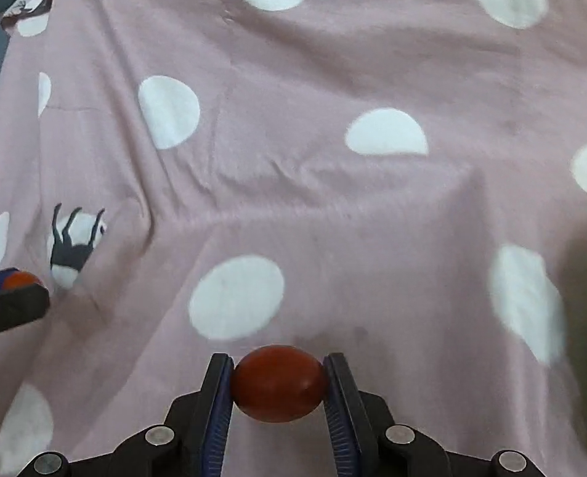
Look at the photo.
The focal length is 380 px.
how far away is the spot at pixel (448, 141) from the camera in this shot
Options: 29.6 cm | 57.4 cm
29.6 cm
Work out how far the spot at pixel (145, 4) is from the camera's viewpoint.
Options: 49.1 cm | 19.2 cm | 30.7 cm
30.7 cm
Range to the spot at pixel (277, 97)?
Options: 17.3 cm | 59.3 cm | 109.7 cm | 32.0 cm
32.0 cm
